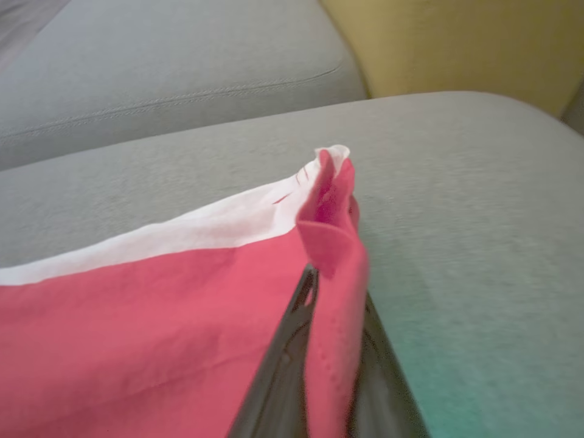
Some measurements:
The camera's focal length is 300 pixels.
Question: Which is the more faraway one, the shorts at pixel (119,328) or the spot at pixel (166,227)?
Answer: the spot at pixel (166,227)

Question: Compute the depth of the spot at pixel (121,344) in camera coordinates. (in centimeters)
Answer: 12.8 cm

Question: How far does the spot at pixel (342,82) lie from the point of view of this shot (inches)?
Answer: 16.3 in

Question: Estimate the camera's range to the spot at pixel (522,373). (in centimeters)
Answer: 11.0 cm

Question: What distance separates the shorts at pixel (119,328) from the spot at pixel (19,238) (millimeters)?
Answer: 115 mm

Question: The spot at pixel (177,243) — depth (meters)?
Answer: 0.159 m

